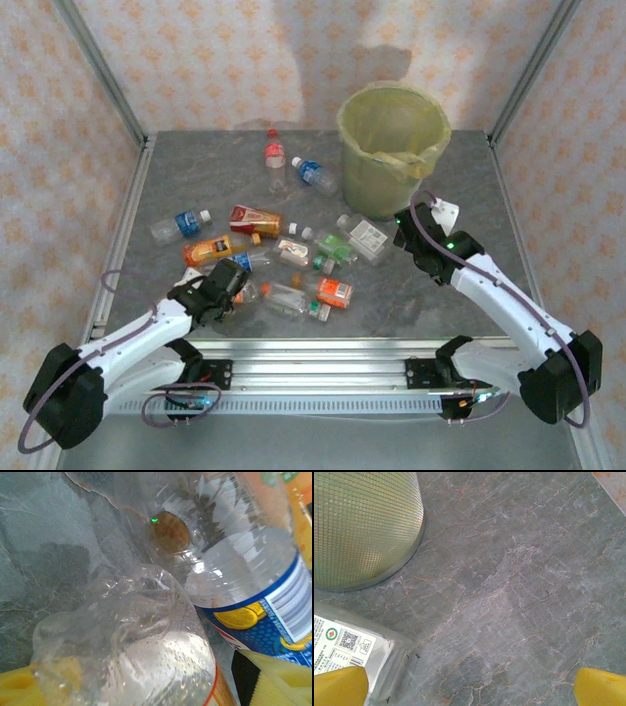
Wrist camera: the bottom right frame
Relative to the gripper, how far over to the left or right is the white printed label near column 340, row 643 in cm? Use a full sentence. Lining my fingers up with the white printed label near column 340, row 643 takes a sideways move of 13.2cm left.
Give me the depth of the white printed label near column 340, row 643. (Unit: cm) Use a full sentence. The range from the camera to the white printed label near column 340, row 643 is 20.9cm.
